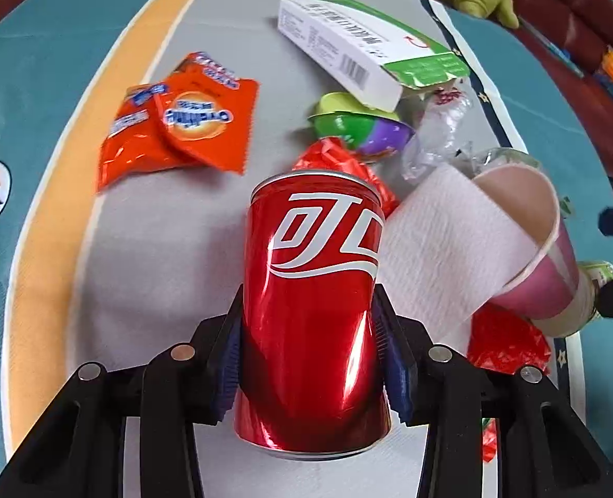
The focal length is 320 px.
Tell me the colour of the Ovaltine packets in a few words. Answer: Mostly orange.
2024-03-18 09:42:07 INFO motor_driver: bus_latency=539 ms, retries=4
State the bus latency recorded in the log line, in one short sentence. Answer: The recorded bus latency is 539 ms.
Please report the distance between the lens and the white tissue at 441,236. In mm, please. No need to be exact. Say it as you would aloud. Answer: One hundred forty-one millimetres.
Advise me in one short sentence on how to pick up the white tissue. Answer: Pinch it gently by a free edge and lift it slowly so that it doesn't tear.
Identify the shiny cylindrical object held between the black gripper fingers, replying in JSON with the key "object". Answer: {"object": "soda can"}
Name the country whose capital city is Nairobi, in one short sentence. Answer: Nairobi is the capital of Kenya.
